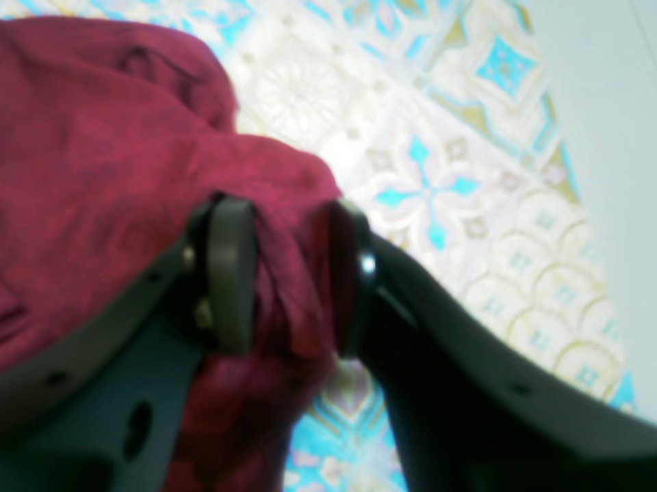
What distance is the t-shirt located at (72, 170) from the camera at? Use a full sentence.
In camera coordinates, the t-shirt located at (72, 170) has a depth of 6.3 in.
How much more remote from the camera is the spot at pixel (97, 119) than the spot at pixel (125, 342)? Use a full sentence.
The range offset of the spot at pixel (97, 119) beyond the spot at pixel (125, 342) is 4.1 in.
Tell me the distance from the viewpoint to the spot at pixel (15, 61). Use a full sentence.
From the lens, the spot at pixel (15, 61) is about 6.5 in away.
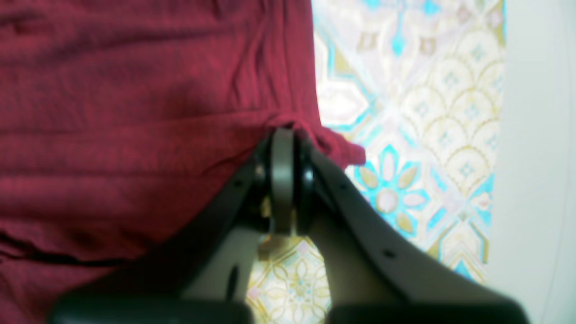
What distance is the spot at pixel (377, 51) from the camera at? Use a full sentence.
In camera coordinates, the spot at pixel (377, 51) has a depth of 6.5 in.
How much more remote from the camera is the spot at pixel (511, 160) than the spot at pixel (193, 59)? Use a full sentence.
The range offset of the spot at pixel (511, 160) beyond the spot at pixel (193, 59) is 2.0 in.
Tell me the distance from the viewpoint to the t-shirt located at (135, 112). Use a full sentence.
From the lens, the t-shirt located at (135, 112) is about 5.2 in away.
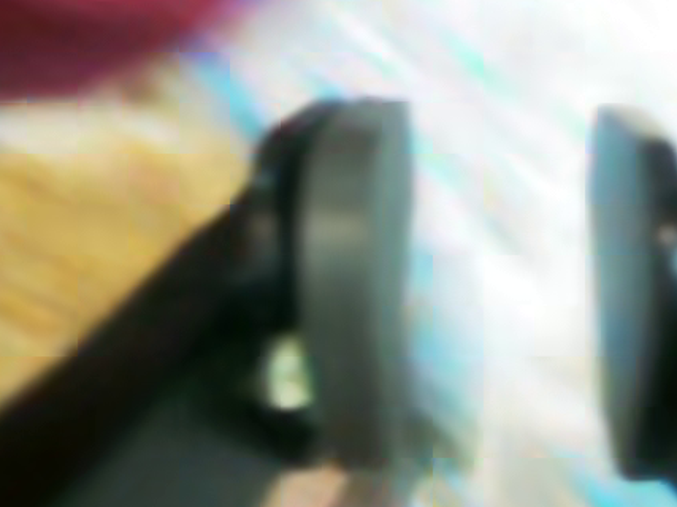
What distance is the spot at pixel (500, 11) from the camera at? Use a full sentence.
In camera coordinates, the spot at pixel (500, 11) has a depth of 7.3 in.
How much more remote from the camera is the spot at pixel (503, 240) than the spot at pixel (173, 414)? Use a full sentence.
The range offset of the spot at pixel (503, 240) beyond the spot at pixel (173, 414) is 4.3 in.
Tell me the distance from the viewpoint to the spot at pixel (160, 316). Use a full sentence.
From the lens, the spot at pixel (160, 316) is about 3.3 in away.
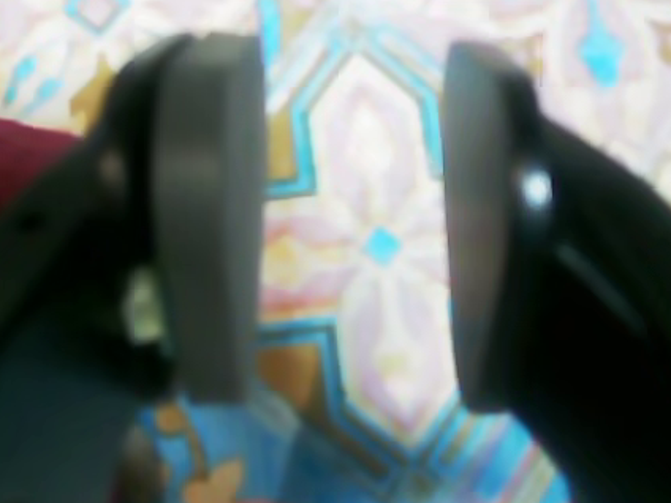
What distance is the spot at pixel (40, 282) from the camera at? Use a full sentence.
In camera coordinates, the spot at pixel (40, 282) has a depth of 3.0 in.
Tell me the distance from the viewpoint to the spot at pixel (333, 200). Use a full sentence.
From the lens, the spot at pixel (333, 200) is about 8.1 in away.
